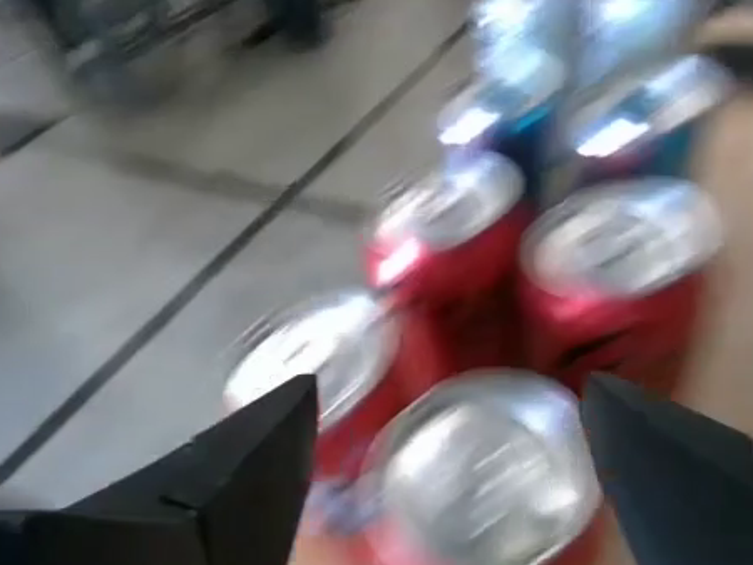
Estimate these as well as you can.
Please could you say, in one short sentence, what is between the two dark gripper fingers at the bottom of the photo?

A red can with a silver top is between the gripper fingers.

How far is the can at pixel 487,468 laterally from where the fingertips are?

0.4 inches right.

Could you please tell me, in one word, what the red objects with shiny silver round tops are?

Cans

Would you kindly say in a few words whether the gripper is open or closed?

It is open

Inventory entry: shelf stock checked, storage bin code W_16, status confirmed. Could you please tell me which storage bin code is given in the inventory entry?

Bin code W_16

